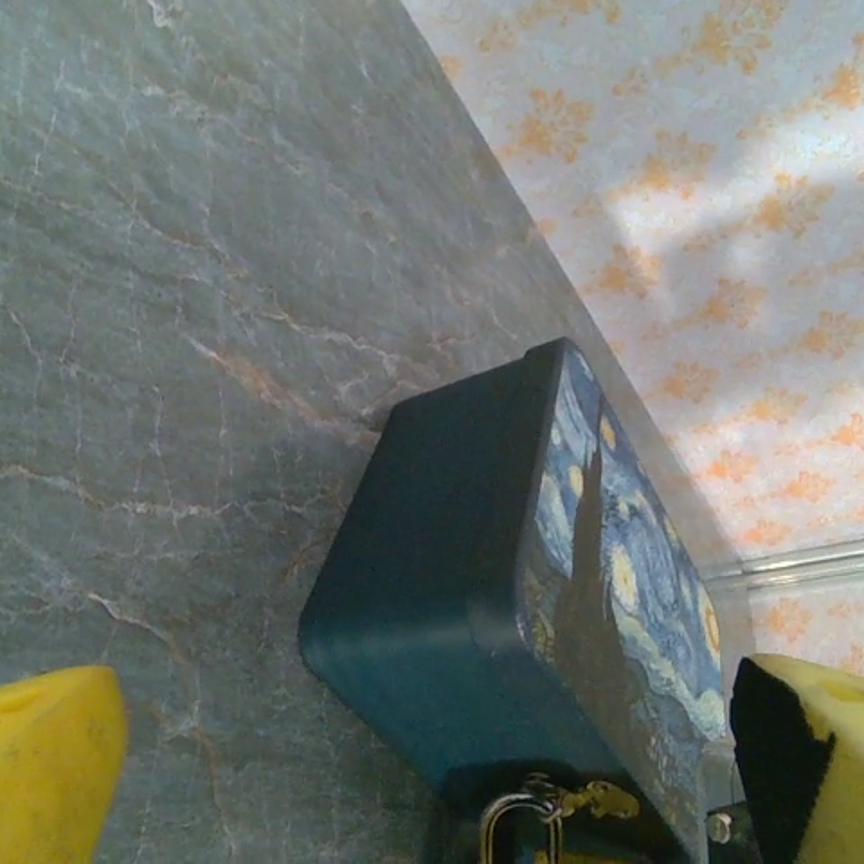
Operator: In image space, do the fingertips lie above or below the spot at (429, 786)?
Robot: above
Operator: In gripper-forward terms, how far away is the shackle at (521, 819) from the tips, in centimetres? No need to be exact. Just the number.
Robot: 7
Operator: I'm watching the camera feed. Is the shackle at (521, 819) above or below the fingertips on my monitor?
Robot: below
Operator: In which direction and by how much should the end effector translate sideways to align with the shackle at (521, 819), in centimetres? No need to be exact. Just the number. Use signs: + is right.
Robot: +3
